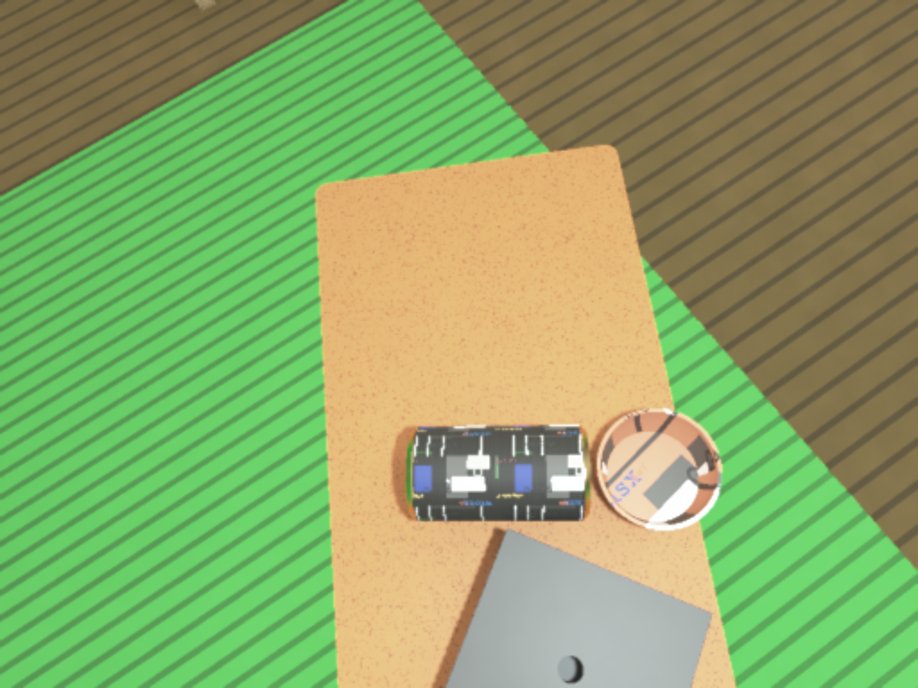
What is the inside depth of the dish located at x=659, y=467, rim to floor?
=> 30 millimeters
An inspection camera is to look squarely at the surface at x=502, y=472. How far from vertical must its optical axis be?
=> 10 degrees
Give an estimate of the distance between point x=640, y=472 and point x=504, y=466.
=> 117 millimeters
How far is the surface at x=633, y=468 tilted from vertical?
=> 90 degrees
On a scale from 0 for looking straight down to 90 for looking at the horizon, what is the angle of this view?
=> 21 degrees
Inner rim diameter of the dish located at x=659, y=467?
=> 79 millimeters
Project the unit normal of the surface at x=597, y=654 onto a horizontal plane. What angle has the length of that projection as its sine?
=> 0 degrees
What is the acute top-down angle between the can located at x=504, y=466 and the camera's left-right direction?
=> 1 degree
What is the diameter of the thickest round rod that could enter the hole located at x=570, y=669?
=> 16 millimeters
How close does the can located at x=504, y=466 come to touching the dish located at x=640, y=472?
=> 7 millimeters
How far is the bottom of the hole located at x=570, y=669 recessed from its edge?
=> 26 millimeters
